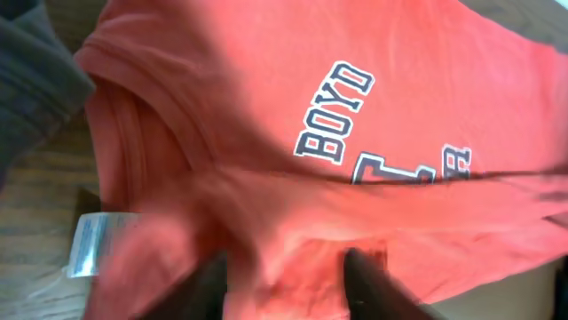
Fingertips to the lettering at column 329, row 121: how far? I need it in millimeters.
approx. 158 millimetres
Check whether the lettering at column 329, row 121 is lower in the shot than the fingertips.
no
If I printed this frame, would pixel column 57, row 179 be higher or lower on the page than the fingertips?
higher
